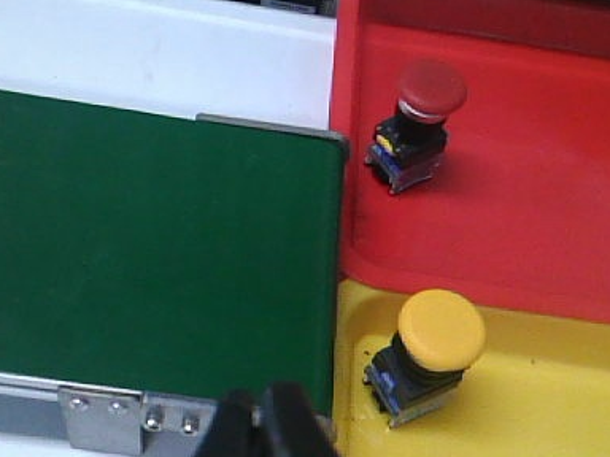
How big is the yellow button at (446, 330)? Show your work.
True size ≈ 3.6 cm
Endpoints: (399, 330), (485, 330)
Apparent size = 485 - 399 = 86 px
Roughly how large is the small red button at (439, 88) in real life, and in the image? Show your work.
True size ≈ 3.4 cm
Endpoints: (401, 88), (466, 88)
Apparent size = 466 - 401 = 65 px
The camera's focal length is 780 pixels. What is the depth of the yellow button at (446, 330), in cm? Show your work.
Distance from the camera = focal length · true size / apparent size = 780 · 3.6 / 86 = 32.7 cm
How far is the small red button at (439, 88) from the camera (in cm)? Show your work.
Distance from the camera = focal length · true size / apparent size = 780 · 3.4 / 65 = 40.8 cm
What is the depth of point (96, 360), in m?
0.318
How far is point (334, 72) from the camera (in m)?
0.479
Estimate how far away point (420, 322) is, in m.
0.334
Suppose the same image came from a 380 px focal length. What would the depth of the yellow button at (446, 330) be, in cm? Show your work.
Distance from the camera = focal length · true size / apparent size = 380 · 3.6 / 86 = 15.9 cm
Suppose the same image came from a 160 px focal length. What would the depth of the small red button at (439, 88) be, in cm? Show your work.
Distance from the camera = focal length · true size / apparent size = 160 · 3.4 / 65 = 8.4 cm
